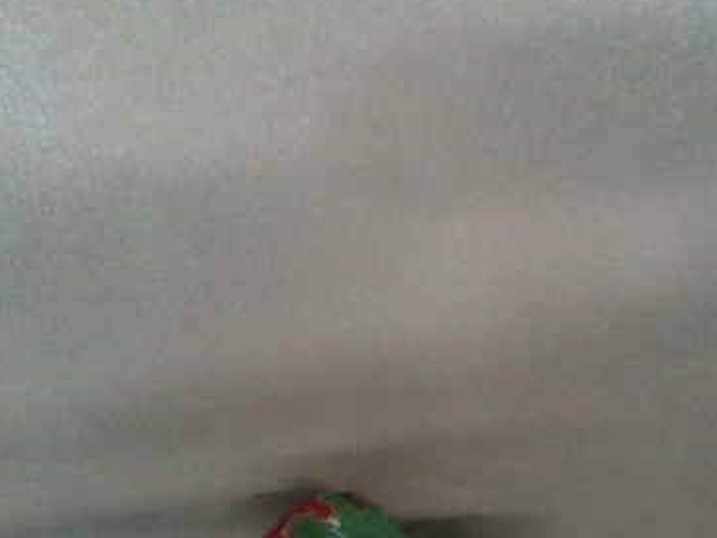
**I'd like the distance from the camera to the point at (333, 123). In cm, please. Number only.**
15

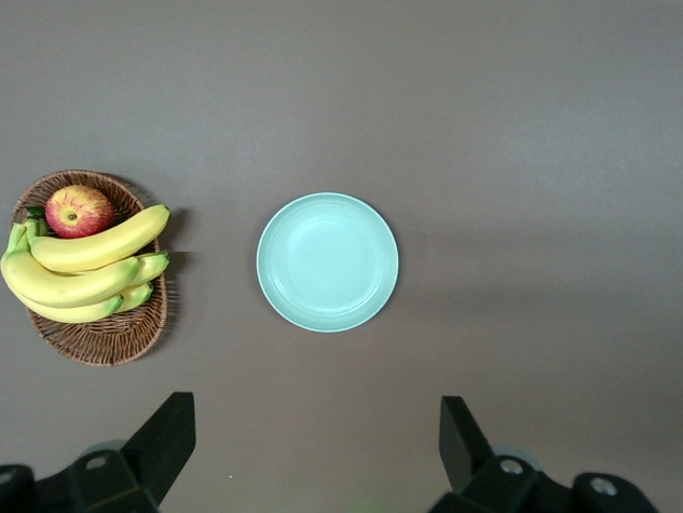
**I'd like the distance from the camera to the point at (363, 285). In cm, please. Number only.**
61

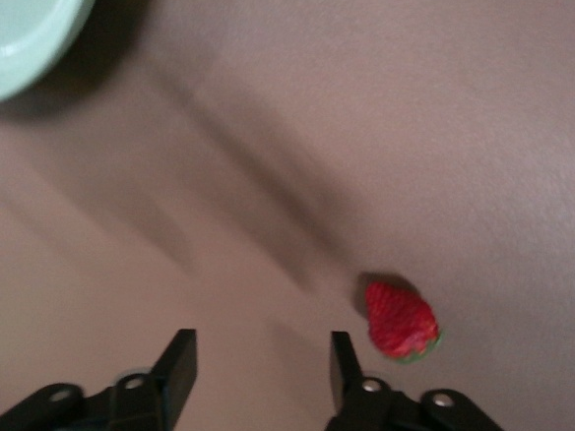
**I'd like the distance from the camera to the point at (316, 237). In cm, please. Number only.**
19

